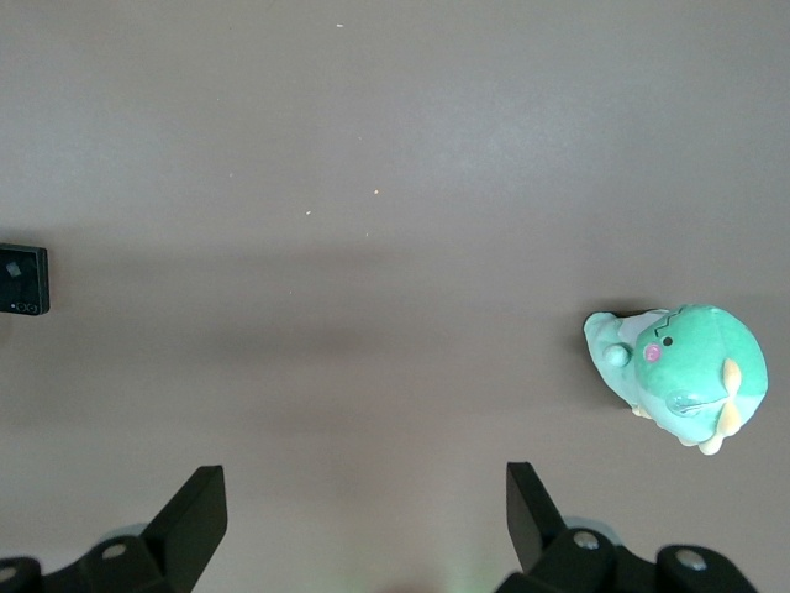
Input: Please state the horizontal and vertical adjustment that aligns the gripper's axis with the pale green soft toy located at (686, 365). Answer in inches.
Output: Move the gripper 10.2 in to the right and 1.0 in down.
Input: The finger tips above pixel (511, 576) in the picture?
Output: Yes.
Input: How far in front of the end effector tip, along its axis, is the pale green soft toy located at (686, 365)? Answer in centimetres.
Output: Something like 23.5 cm.
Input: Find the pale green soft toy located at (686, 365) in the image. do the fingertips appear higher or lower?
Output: The fingertips are lower in the image.
